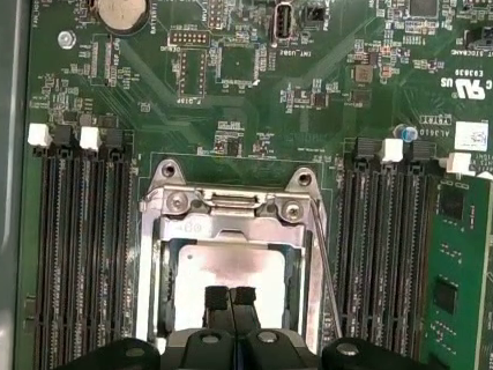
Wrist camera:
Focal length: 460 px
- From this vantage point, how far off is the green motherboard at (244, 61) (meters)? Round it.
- about 0.19 m
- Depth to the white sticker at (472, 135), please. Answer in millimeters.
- about 184 mm
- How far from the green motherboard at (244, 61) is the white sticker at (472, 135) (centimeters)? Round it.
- about 10 cm
